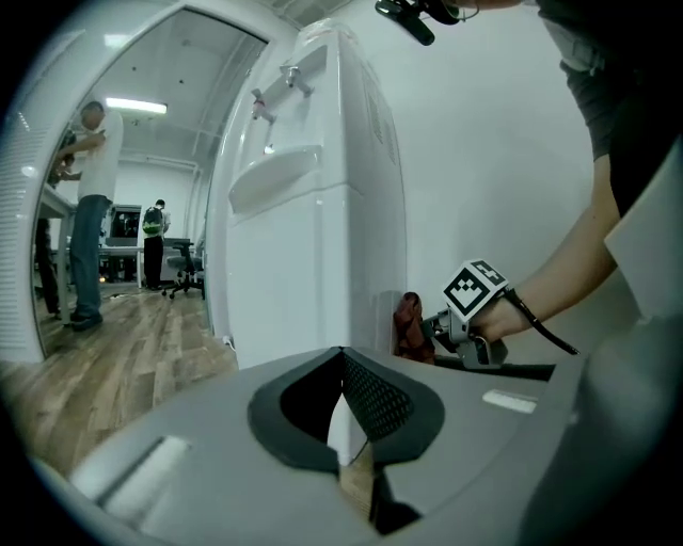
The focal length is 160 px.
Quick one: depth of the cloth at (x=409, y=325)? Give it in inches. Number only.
11.3
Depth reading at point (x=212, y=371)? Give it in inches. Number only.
14.8
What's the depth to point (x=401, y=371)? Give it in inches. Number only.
2.9
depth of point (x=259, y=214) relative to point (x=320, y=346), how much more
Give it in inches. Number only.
1.7
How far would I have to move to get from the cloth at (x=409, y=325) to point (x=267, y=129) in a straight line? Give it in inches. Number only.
20.2
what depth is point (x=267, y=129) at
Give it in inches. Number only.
10.6
